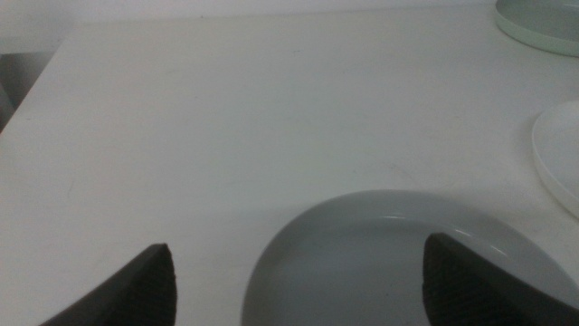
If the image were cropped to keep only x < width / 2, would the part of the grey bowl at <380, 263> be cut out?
yes

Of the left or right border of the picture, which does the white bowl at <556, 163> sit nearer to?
right

